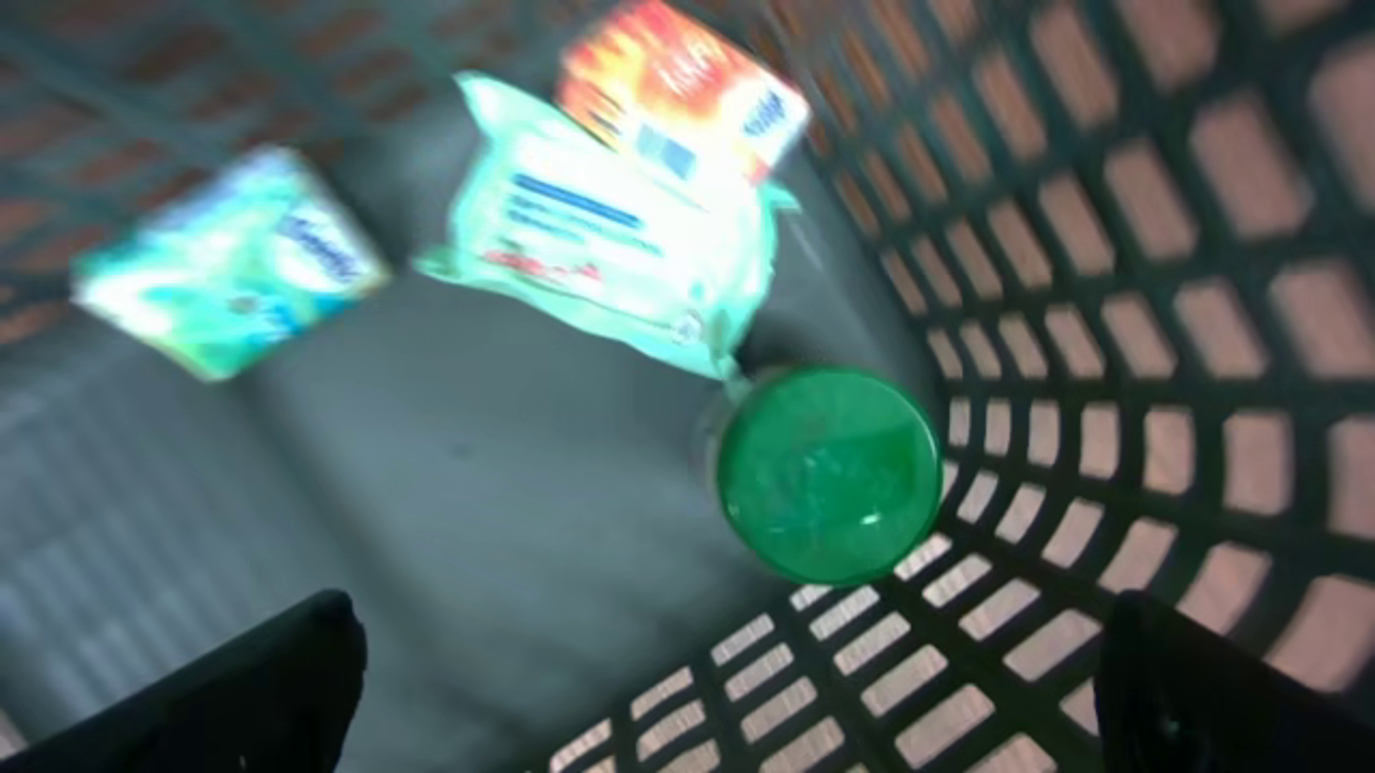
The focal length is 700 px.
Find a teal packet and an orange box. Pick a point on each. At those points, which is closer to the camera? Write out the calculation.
Teal packet: at (226, 256), depth: about 21.4 cm
Orange box: at (686, 80), depth: about 23.8 cm
Depths: 21.4 < 23.8
Closer: teal packet
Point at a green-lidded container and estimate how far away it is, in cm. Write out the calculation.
Position in the image: (828, 473)
Opposite edges: (712, 476), (942, 476)
Apparent span = 942 - 712 = 230 px
Actual span: about 6.5 cm
Depth = focal length * actual span / apparent span = 700 * 6.5 / 230 = 19.8 cm
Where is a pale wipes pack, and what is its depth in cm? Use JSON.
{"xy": [613, 226], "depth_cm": 24.6}
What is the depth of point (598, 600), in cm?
27.9
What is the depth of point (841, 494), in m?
0.196
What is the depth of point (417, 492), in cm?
26.8
